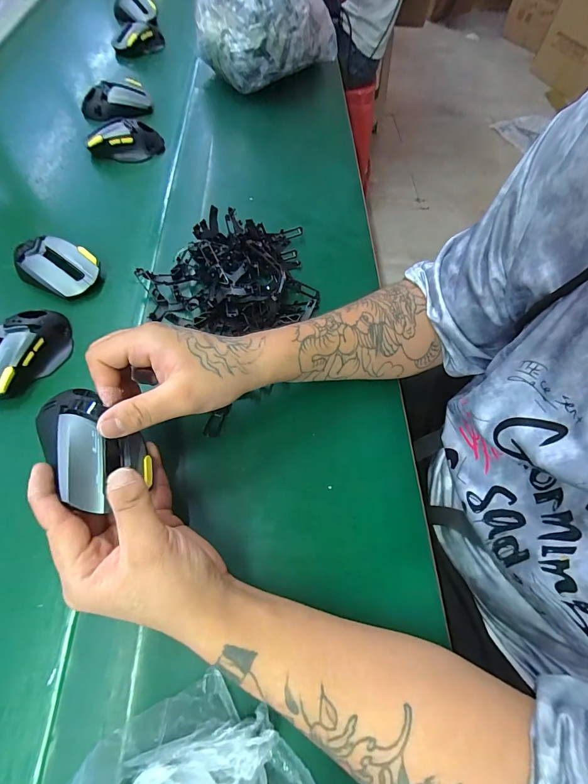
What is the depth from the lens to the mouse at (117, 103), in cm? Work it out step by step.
Edge pixels: (81, 108), (151, 98)
Real size across the view: about 12.5 cm
Size in the image = sqrt((151 - 81)^2 + (108 - 98)^2) = 71 px
Focal length: about 360 px
Depth = focal length * real size / size in the image = 360 * 12.5 / 71 = 63.4 cm
